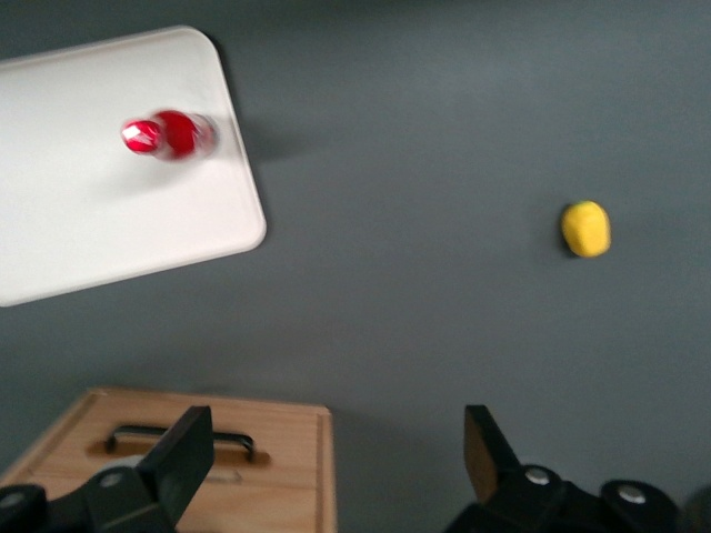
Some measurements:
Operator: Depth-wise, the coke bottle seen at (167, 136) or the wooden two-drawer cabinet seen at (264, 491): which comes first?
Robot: coke bottle
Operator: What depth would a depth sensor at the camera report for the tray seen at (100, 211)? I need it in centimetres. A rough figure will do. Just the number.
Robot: 53
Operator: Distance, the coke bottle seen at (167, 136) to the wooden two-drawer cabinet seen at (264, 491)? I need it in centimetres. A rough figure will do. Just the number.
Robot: 38
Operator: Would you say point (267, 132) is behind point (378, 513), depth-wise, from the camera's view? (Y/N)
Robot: N
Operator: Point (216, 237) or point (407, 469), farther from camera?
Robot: point (407, 469)
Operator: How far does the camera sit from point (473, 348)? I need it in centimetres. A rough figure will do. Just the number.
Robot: 65
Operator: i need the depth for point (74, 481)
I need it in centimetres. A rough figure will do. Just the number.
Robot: 43
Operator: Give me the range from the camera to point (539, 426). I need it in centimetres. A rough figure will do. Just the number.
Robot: 70
